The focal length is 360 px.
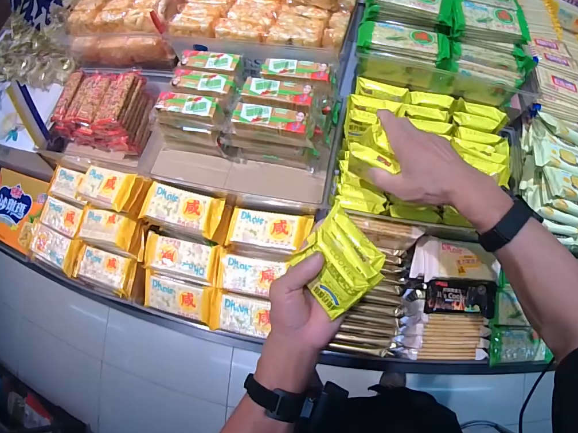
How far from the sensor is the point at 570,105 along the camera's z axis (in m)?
0.429

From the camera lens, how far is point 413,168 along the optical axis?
36.4cm

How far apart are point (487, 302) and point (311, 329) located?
0.995 ft

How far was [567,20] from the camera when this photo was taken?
0.552 meters

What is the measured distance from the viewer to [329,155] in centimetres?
52.3

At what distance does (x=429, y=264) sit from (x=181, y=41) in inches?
20.58

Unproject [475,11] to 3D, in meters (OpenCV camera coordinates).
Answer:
(0.264, -0.312, 0.411)

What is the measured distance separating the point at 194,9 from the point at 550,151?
60.3 cm

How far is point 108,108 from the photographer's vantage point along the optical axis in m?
0.558

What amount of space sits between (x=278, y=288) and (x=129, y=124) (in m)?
0.424

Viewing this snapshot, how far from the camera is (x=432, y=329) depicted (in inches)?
19.48

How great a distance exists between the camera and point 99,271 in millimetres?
547

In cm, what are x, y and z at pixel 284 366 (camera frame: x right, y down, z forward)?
(-1.3, 15.8, 35.2)

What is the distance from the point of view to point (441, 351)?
48.3 cm

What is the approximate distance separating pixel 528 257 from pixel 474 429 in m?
1.330

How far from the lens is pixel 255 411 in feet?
1.106

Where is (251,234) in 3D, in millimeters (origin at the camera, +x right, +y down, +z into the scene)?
(-58, 28, 536)
